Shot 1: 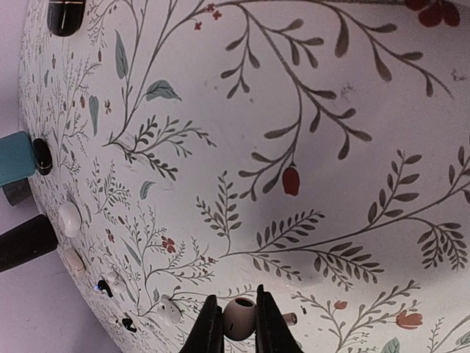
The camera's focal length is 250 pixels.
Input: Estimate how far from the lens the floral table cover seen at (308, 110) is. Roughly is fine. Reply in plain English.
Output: Approximately 8 cm.
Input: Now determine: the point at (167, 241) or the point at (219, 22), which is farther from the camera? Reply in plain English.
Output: The point at (167, 241) sits farther back.
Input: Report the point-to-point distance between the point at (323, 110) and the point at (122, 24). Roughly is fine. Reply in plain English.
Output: That's roughly 13 cm.
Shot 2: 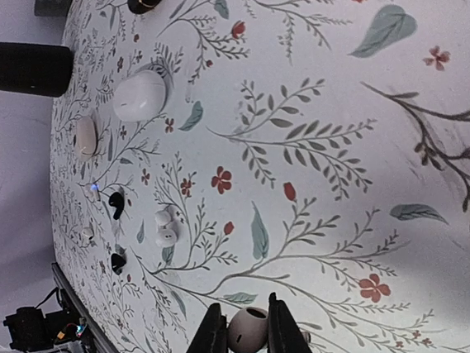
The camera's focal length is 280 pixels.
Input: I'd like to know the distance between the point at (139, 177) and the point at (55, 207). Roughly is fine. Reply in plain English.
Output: It's about 42 cm.
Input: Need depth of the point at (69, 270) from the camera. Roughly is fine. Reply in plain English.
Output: Somewhere near 48 cm.
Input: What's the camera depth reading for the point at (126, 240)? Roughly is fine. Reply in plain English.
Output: Depth: 27 cm.
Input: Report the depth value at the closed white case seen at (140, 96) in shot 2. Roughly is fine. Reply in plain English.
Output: Somewhere near 20 cm.
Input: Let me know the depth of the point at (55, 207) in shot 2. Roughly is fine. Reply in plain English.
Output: I'd estimate 52 cm.
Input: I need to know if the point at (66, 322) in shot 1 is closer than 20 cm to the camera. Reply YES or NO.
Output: NO
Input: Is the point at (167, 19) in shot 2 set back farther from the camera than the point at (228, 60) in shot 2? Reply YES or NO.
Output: YES
